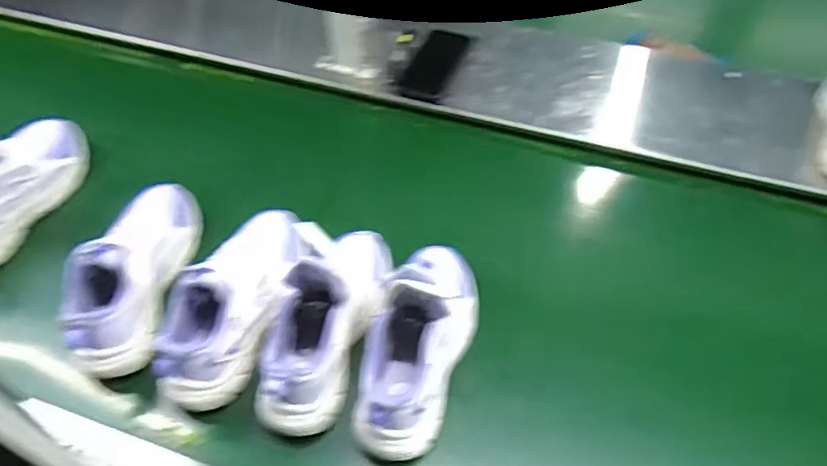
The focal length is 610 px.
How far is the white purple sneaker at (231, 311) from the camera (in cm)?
67.7
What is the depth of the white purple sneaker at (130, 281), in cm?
70.5
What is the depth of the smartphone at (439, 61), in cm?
94.8
